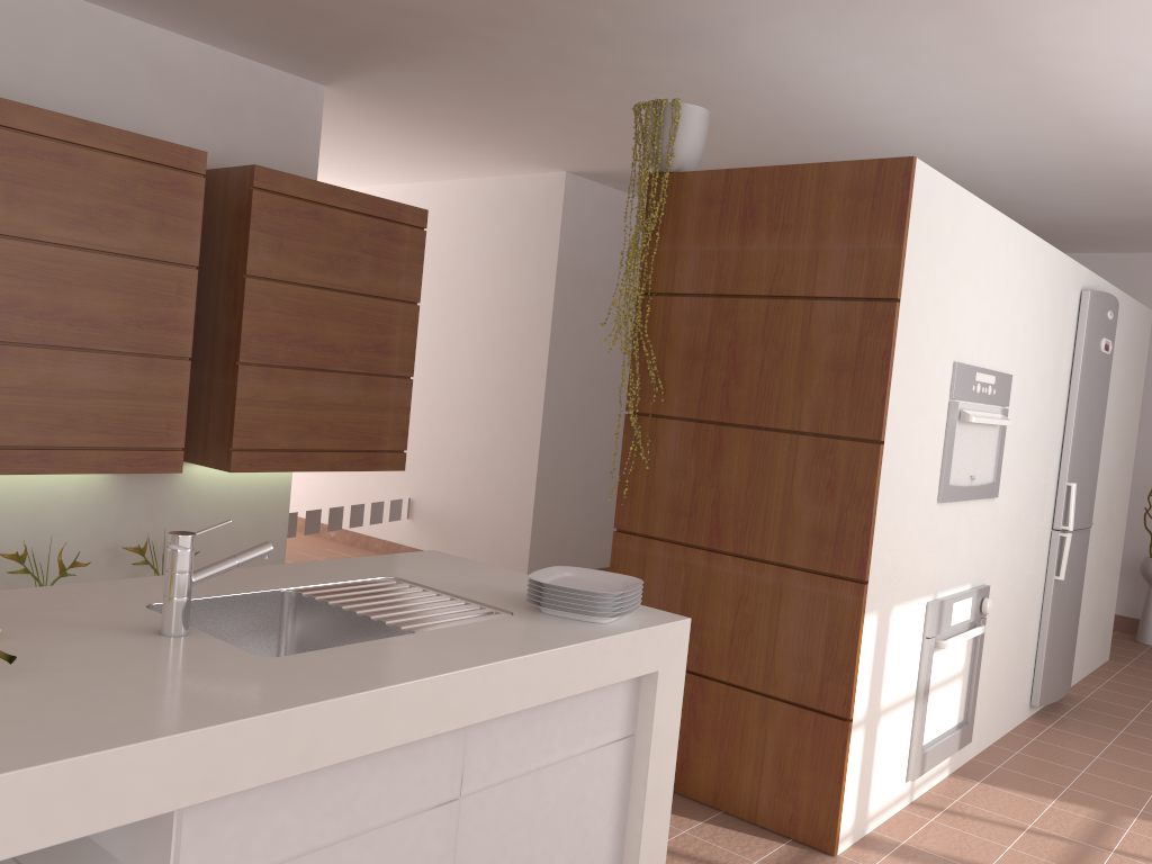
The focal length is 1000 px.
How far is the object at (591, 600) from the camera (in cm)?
213.0
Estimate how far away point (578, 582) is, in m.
2.119
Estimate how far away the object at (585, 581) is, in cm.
212.9
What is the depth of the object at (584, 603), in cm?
213.1
